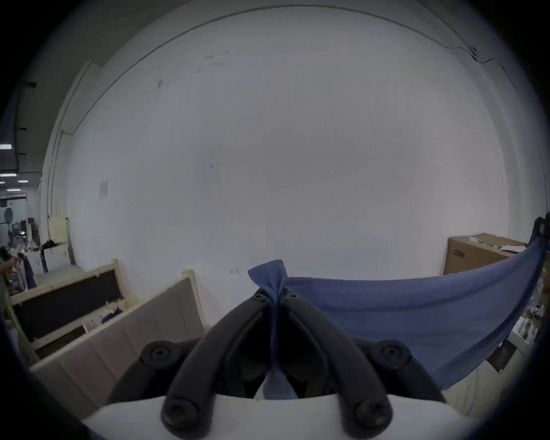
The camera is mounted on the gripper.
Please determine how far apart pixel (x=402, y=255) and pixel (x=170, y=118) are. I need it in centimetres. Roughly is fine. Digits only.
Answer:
156
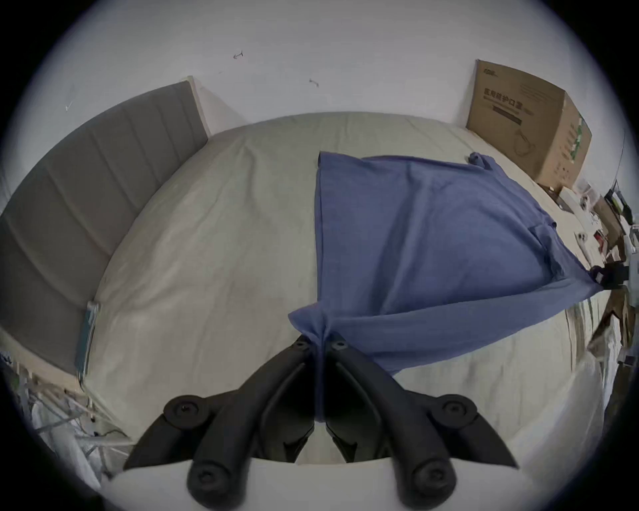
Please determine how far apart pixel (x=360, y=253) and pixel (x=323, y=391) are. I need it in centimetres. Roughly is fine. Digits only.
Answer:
17
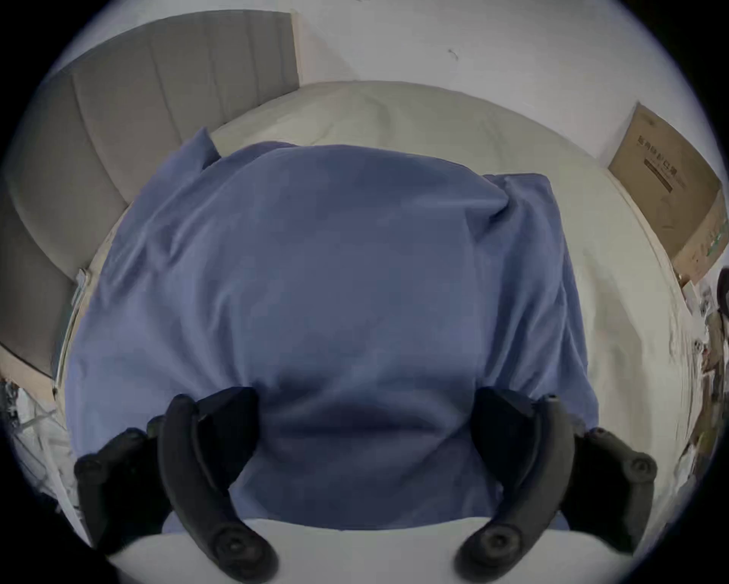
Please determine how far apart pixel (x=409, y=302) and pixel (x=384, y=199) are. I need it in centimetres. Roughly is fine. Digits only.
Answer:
5
